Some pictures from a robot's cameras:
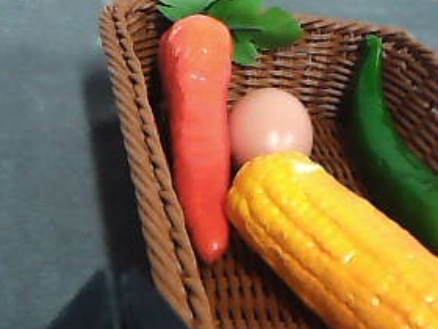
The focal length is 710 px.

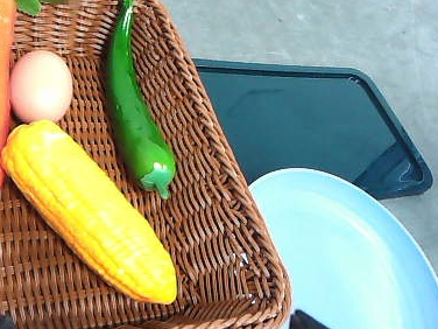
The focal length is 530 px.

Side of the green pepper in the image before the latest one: right.
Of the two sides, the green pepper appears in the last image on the left.
